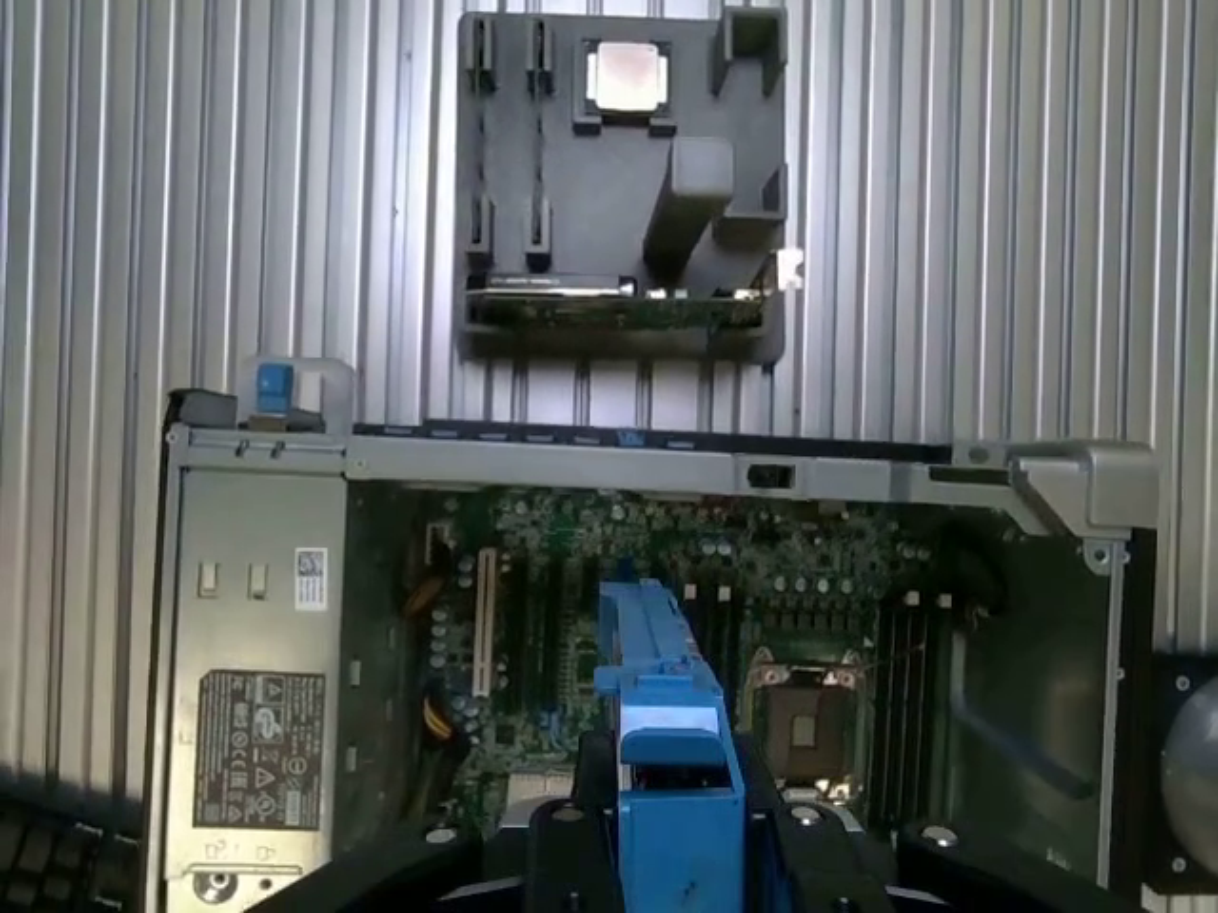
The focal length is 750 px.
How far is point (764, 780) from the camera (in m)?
0.12
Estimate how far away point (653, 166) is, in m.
0.47
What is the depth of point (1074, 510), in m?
0.32
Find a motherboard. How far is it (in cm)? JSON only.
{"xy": [788, 590], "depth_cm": 46.1}
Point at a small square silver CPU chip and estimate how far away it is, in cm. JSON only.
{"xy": [628, 71], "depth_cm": 45.2}
